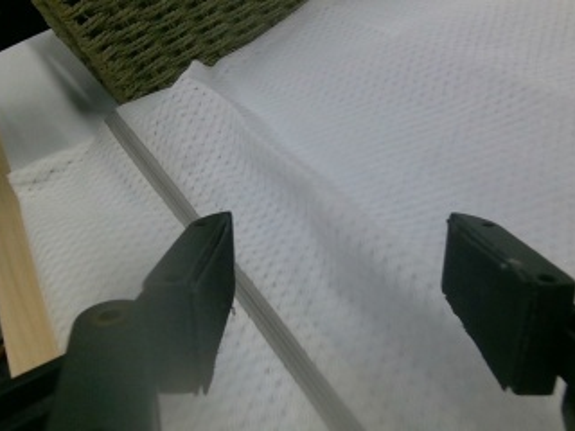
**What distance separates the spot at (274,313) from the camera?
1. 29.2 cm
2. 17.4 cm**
2

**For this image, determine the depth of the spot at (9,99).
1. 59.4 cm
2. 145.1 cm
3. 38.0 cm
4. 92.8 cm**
3

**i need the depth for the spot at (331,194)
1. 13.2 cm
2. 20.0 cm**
2

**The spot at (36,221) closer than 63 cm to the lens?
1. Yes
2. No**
1

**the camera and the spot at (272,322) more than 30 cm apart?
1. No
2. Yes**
1

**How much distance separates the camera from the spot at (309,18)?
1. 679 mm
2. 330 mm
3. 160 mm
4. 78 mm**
2

